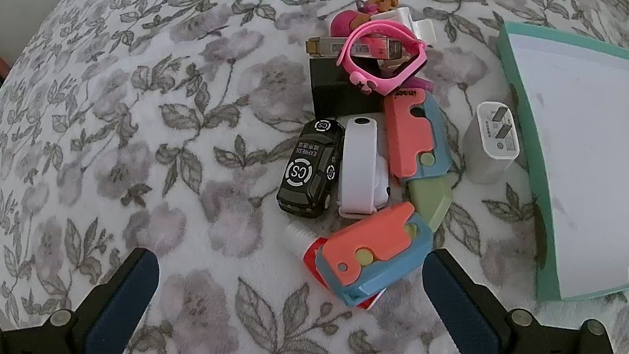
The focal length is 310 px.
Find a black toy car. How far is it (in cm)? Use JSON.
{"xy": [309, 174], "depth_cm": 19.3}
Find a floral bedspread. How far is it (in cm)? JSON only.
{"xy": [138, 143], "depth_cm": 27.1}
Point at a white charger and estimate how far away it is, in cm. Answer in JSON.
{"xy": [491, 143], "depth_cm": 16.1}
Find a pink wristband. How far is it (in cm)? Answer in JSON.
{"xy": [379, 59], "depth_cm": 20.3}
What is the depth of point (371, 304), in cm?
17.0
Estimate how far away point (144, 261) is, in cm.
9.4
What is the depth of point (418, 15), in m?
0.273
